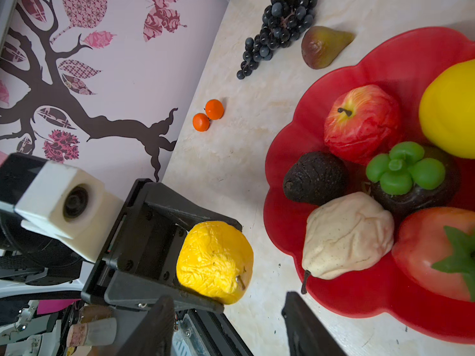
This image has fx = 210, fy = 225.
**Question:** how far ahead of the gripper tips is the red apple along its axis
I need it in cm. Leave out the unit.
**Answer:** 14.0

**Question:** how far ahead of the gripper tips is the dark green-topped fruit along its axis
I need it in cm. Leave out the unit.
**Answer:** 9.3

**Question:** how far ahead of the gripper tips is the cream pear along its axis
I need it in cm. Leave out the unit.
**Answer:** 8.6

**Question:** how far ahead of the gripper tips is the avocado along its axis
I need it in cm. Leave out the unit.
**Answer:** 13.8

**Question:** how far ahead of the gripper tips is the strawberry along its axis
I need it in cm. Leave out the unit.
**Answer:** 4.4

